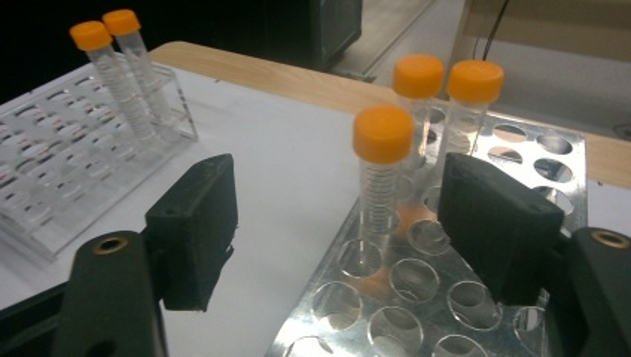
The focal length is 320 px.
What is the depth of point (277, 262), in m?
0.221
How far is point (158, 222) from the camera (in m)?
0.069
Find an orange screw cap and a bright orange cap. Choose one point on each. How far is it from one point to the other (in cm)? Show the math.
Orange screw cap: pixel (121, 21), depth ≈ 22.6 cm
Bright orange cap: pixel (384, 124), depth ≈ 11.0 cm
Offset across the image ≈ 18.5 cm
Depth offset = 22.6 − 11.0 = 11.6 cm
Distance = √(offset across the image² + depth offset²) = √(18.5² + 11.6²) = 21.8 cm
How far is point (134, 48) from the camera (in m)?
0.243
